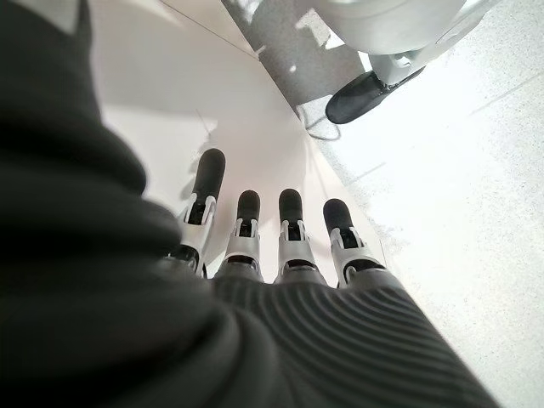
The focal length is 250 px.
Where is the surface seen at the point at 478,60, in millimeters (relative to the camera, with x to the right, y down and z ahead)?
(390, -246, 413)

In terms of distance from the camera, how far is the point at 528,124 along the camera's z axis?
16.15 inches

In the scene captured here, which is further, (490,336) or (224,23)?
(490,336)

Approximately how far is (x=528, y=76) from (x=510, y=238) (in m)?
0.289

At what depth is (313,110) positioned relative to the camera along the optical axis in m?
0.529

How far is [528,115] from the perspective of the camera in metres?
0.407

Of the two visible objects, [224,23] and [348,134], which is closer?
[224,23]

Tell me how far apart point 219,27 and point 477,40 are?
1.409 feet

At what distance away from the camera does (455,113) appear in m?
0.448

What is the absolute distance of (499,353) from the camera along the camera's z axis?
521 mm

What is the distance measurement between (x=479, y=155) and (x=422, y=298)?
1.061 feet

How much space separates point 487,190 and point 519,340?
337 millimetres

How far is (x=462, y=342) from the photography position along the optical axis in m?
0.548

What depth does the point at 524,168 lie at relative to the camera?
0.430m

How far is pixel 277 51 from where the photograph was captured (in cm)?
49.8

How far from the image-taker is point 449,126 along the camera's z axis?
45.7 centimetres

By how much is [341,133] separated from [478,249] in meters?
0.362

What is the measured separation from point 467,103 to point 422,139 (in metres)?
0.087

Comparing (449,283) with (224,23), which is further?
(449,283)

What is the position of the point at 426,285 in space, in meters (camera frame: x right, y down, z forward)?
(0.391, 0.177, 0.549)

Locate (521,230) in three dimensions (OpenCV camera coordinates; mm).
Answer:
(512, 48, 456)
